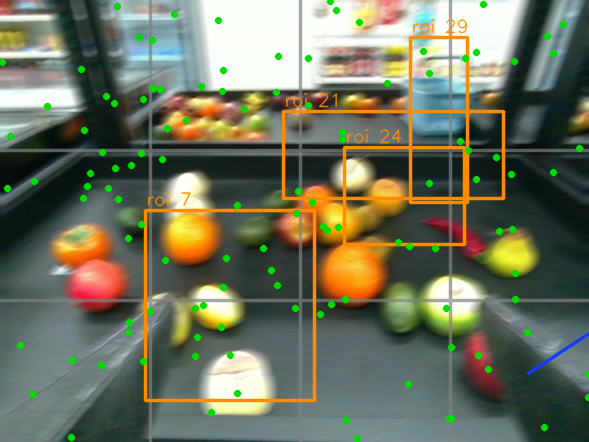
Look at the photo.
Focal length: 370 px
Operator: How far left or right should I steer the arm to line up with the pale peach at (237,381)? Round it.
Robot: left by 7 centimetres
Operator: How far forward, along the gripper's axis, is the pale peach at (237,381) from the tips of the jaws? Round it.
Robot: approximately 19 centimetres
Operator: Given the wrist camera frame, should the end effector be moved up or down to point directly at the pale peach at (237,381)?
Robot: down
